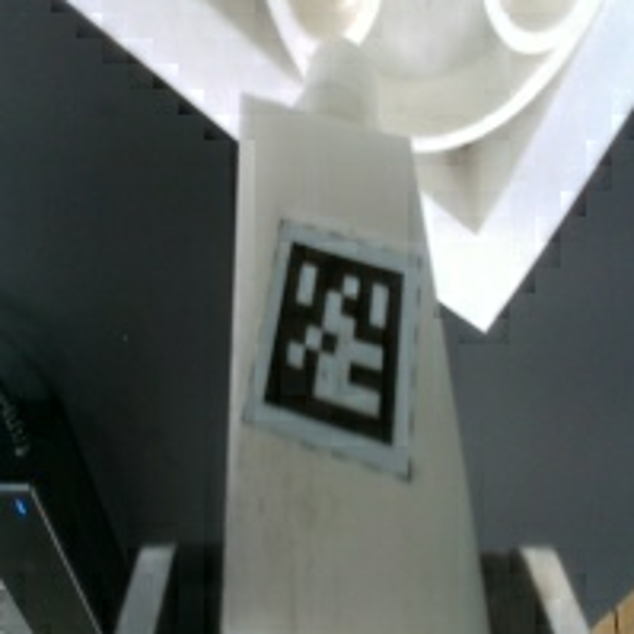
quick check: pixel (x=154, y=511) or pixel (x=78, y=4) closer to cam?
Pixel (x=78, y=4).
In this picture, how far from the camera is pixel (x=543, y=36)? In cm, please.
13.9 cm.
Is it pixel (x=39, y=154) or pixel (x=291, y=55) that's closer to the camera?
Pixel (x=291, y=55).
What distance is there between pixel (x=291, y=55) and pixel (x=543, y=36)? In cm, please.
7.1 cm.
